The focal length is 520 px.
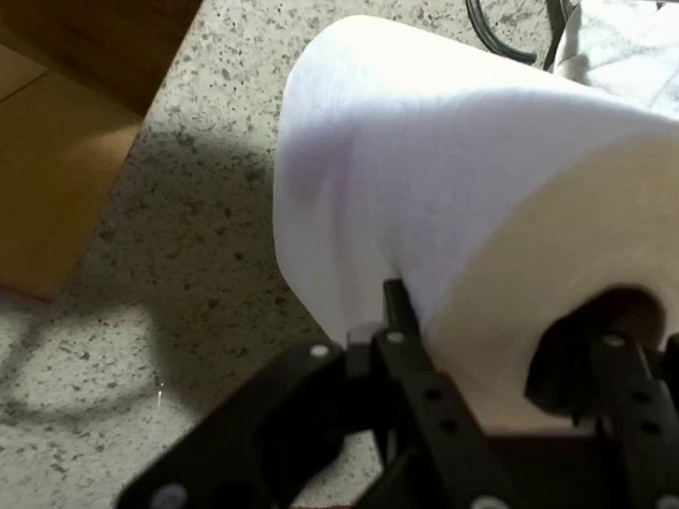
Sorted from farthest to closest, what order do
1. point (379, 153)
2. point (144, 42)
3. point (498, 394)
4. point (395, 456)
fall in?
point (144, 42)
point (379, 153)
point (498, 394)
point (395, 456)

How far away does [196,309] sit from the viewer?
48.0 cm

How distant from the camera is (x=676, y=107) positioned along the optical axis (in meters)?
0.477

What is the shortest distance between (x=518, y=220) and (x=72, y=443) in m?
0.547

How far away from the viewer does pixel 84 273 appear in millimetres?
446

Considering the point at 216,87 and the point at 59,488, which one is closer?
the point at 216,87

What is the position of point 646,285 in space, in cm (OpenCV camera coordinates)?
(7.7, 0.8, 12.8)

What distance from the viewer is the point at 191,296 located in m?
0.472

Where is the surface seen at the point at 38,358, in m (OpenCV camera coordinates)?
(-0.268, 0.093, 0.472)

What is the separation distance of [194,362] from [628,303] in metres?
0.441

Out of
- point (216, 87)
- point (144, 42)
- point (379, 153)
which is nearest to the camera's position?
point (379, 153)

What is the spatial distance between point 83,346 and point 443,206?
440 millimetres

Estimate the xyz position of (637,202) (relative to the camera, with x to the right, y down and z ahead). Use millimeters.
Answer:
(68, -12, 116)

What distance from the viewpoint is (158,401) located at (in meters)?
0.522

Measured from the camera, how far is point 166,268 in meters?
0.457

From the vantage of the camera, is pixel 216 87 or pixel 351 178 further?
pixel 216 87

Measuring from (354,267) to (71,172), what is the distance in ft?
2.067

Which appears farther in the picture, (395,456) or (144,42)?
(144,42)

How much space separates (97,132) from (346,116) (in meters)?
0.806

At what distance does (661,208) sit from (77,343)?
1.575 feet

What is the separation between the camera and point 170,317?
478 mm

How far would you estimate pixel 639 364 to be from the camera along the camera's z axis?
10.7 cm

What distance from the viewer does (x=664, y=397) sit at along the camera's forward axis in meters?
0.093
